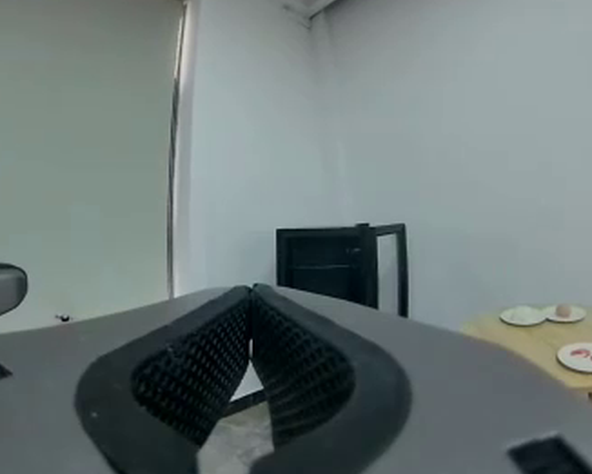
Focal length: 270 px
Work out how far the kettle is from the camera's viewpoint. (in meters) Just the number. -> No kettle in this image.
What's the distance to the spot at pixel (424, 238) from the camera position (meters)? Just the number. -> 1.67
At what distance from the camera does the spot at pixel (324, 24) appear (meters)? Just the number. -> 1.86
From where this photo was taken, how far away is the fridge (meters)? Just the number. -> 1.37
